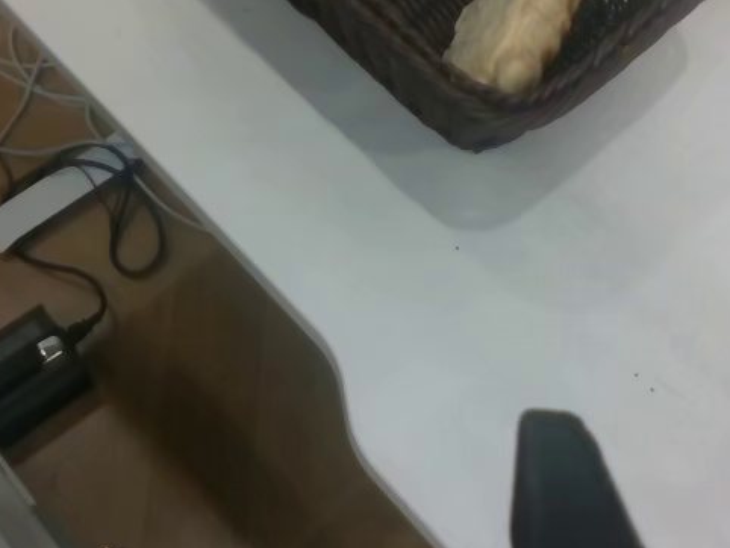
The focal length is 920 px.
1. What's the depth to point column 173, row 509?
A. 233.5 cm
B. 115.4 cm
B
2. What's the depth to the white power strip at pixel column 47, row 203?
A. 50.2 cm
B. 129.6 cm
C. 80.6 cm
B
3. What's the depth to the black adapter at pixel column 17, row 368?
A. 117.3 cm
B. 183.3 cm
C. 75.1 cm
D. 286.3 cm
A
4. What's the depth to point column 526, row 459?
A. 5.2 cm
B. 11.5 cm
B
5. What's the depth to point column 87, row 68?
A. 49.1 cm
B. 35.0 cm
A
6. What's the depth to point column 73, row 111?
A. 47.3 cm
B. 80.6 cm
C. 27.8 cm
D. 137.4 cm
D
